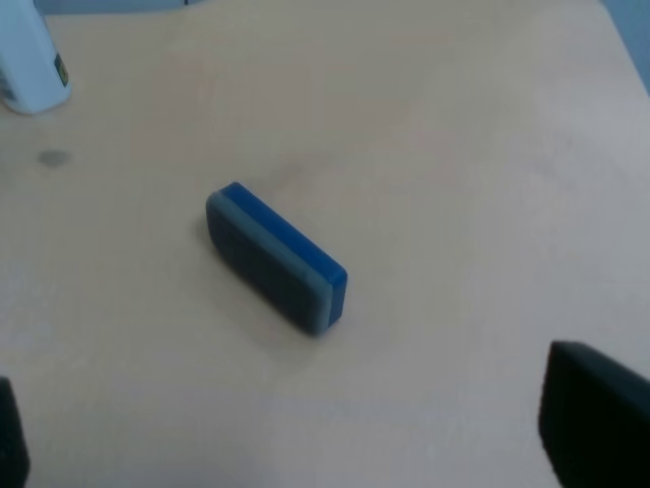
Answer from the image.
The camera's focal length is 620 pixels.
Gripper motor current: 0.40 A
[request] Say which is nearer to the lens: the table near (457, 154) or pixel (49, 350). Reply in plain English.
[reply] Comparing the table near (457, 154) and pixel (49, 350), the smaller distance from the camera belongs to pixel (49, 350).
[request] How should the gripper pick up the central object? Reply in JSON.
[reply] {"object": "blue and dark block", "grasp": "close the fingers across its narrow width, near the middle", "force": "gentle to moderate"}
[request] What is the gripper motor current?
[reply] The gripper motor current is 0.40 A.
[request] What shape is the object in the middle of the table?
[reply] It is a long rectangular block with slightly rounded edges.
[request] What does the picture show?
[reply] A blue and dark block lies on a pale tabletop, with part of a white object at the upper left and dark gripper fingers at the lower edges.
